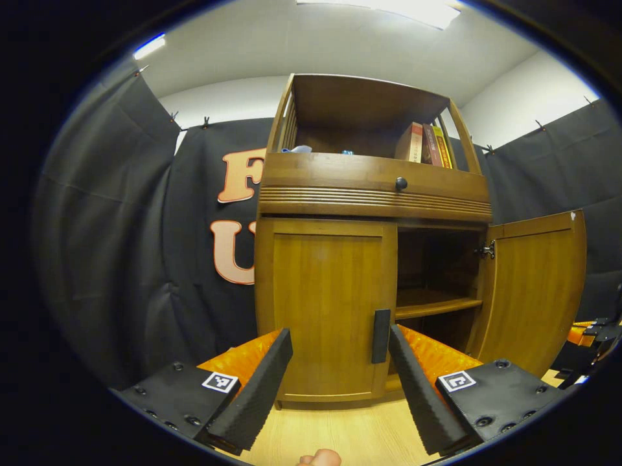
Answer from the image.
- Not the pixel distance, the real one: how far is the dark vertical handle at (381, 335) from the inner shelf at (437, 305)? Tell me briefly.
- About 18.3 centimeters.
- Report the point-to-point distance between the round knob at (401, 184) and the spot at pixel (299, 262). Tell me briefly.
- Best guess: 27.6 centimeters.
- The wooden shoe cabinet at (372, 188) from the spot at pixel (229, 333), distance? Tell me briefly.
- Straight line: 105.2 centimeters.
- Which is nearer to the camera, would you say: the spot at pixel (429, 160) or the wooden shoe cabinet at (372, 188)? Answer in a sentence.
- The wooden shoe cabinet at (372, 188) sits closer.
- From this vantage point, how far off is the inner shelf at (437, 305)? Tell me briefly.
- 42.0 centimeters from the camera.
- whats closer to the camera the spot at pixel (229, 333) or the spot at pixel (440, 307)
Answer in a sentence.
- The spot at pixel (440, 307) is closest.
